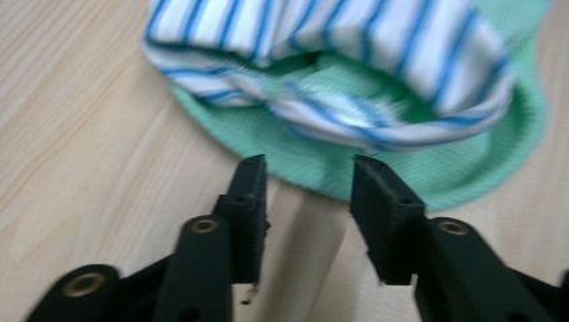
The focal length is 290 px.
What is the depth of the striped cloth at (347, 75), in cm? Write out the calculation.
Real size ≈ 12.0 cm
Opposite edges: (167, 75), (513, 75)
Size in the image = 513 - 167 = 346 px
Distance = focal length * real size / size in the image = 290 * 12.0 / 346 = 10.1 cm
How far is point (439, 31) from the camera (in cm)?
10.1
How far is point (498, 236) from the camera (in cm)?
11.9
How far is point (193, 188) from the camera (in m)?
0.12
